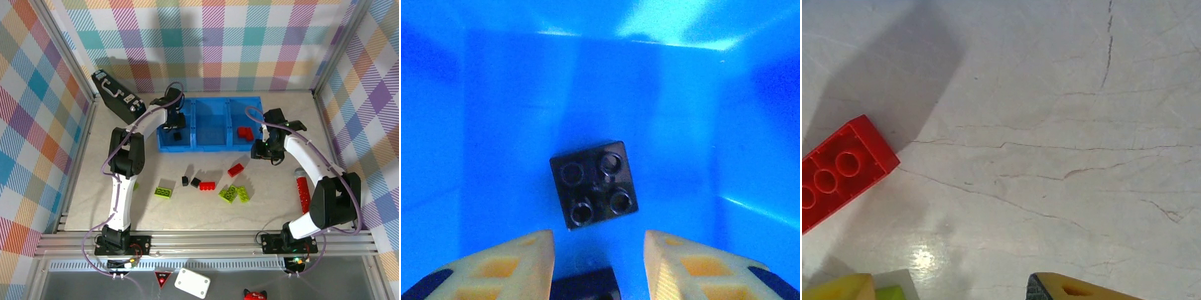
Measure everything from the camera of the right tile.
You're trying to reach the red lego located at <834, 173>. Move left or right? Left
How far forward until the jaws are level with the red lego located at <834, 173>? 10.1 cm
